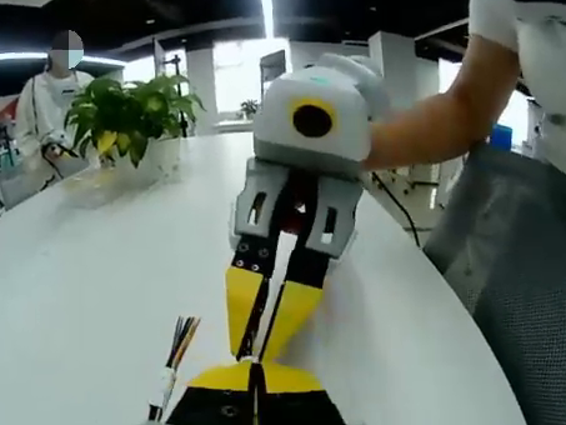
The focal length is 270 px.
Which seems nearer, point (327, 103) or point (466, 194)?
point (327, 103)

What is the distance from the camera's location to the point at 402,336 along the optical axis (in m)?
0.19

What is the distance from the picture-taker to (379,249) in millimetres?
331

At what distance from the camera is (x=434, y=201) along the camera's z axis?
2.91 m

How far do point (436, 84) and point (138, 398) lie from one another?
19.332ft

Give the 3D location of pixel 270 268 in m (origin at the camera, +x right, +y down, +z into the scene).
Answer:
(-0.007, 0.032, 0.148)

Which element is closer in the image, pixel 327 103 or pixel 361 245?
pixel 327 103

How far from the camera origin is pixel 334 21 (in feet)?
12.96

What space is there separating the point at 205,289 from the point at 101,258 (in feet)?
0.62

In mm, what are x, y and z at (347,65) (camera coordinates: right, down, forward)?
(48, -105, 163)

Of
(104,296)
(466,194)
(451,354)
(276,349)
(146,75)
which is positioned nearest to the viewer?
(276,349)

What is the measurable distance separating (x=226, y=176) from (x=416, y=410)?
0.64m

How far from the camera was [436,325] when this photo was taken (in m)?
0.20

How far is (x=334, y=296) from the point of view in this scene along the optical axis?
0.813 feet

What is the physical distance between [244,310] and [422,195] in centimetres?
353.0

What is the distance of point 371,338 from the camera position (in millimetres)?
196

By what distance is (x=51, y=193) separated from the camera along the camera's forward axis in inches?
28.76

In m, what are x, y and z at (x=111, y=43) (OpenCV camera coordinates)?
(-3.284, -3.571, 3.663)

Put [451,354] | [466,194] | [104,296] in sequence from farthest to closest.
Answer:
[466,194], [104,296], [451,354]

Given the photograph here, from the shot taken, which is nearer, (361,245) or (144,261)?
(144,261)

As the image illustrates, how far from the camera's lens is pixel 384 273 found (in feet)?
0.93

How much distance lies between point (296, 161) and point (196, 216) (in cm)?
30.5

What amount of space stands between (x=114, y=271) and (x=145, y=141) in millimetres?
400
